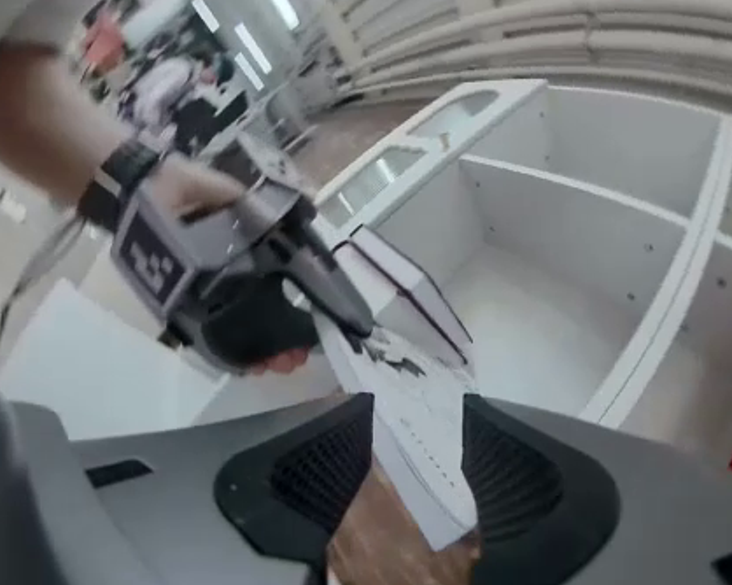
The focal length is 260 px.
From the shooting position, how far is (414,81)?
1675 millimetres

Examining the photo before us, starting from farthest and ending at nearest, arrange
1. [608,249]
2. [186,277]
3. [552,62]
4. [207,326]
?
1. [552,62]
2. [608,249]
3. [207,326]
4. [186,277]

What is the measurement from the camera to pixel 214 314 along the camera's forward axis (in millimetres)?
180

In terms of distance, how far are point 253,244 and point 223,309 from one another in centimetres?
5.3

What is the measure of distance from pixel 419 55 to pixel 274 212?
218.0cm

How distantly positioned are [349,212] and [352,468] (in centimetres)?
48.4

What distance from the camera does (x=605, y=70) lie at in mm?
576

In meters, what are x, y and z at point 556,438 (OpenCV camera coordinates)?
(0.054, 0.046, 0.062)

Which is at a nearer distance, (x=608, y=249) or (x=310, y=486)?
(x=310, y=486)

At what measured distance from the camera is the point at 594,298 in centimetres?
38.1

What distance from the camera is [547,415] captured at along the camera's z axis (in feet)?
0.25

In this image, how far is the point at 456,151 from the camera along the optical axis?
436 millimetres

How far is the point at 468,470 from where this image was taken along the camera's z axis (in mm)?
100

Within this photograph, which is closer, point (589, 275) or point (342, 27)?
point (589, 275)

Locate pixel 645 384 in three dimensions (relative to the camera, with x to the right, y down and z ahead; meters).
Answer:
(0.212, 0.080, 0.132)

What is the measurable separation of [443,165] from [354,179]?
0.25 meters

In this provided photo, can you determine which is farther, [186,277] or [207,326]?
[207,326]

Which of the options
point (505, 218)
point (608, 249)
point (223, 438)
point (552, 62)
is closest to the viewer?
point (223, 438)

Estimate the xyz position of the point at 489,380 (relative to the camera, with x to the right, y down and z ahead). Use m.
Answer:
(0.219, 0.166, 0.437)

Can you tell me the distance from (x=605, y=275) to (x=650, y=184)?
1.025 feet

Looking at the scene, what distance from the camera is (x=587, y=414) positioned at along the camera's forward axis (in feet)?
0.50

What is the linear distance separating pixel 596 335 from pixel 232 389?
679 mm

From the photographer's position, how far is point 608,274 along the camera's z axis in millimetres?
310
